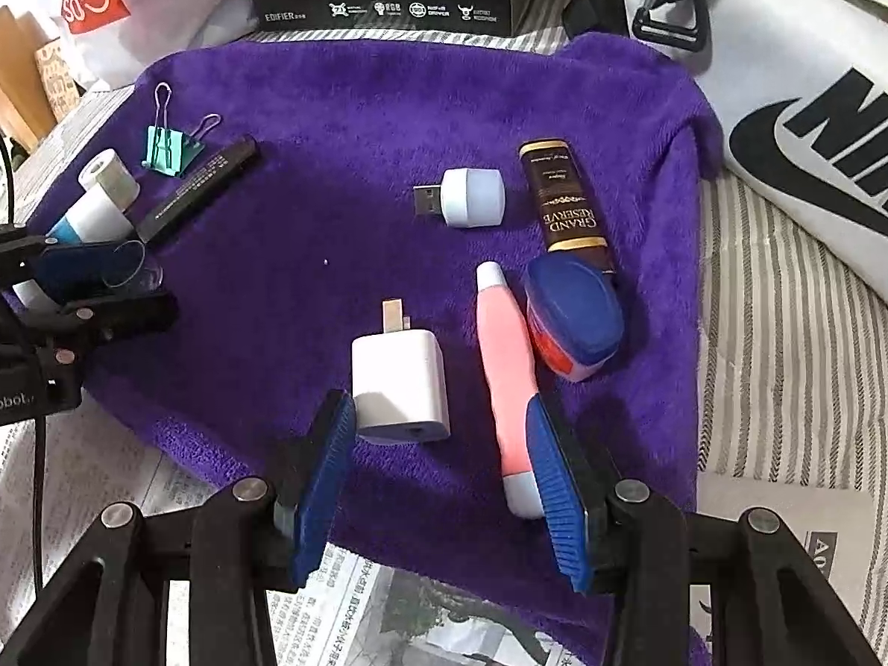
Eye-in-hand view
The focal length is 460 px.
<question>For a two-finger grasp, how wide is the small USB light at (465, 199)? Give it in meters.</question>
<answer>0.023 meters.</answer>
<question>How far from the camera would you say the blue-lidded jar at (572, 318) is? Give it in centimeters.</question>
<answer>12.4 centimeters.</answer>
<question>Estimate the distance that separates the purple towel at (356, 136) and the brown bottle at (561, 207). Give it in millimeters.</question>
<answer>113 millimeters.</answer>
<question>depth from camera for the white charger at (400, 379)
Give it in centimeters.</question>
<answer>12.7 centimeters.</answer>
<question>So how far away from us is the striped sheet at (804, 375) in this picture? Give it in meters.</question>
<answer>0.138 meters.</answer>
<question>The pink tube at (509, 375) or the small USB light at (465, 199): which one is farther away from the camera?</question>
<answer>The small USB light.</answer>
